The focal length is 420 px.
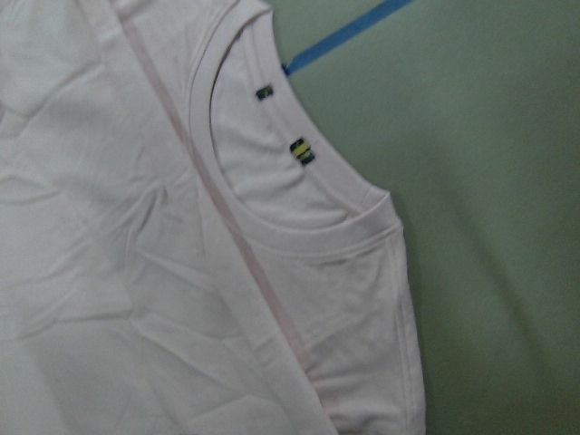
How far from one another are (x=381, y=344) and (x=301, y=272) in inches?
2.71

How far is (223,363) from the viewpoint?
294 millimetres

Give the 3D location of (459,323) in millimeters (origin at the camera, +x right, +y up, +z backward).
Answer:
(102, -65, -255)

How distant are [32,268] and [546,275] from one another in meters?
0.376

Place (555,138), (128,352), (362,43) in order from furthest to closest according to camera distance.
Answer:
1. (128,352)
2. (362,43)
3. (555,138)

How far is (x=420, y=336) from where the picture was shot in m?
0.261

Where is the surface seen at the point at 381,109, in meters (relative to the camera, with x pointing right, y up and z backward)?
(0.058, 0.069, -0.270)

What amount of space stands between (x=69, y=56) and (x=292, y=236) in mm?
237

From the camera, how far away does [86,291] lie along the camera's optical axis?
328 mm

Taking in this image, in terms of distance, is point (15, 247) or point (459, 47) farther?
point (15, 247)

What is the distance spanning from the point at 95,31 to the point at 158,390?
282mm

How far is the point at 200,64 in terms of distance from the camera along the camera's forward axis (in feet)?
1.006

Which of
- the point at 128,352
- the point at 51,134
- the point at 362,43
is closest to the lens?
the point at 362,43

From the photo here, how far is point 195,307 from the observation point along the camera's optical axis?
0.984 feet

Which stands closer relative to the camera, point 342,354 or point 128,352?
point 342,354

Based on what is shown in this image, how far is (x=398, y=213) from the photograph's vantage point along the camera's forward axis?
0.872 feet

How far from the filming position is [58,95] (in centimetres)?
34.0

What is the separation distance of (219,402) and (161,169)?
0.563 ft

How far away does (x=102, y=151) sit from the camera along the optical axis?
1.069 ft

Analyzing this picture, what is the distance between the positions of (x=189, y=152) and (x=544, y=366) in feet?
0.868

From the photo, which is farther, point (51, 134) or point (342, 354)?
point (51, 134)

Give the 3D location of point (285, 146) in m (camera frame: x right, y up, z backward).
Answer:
(-0.004, 0.047, -0.285)

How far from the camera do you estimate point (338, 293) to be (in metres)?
0.275
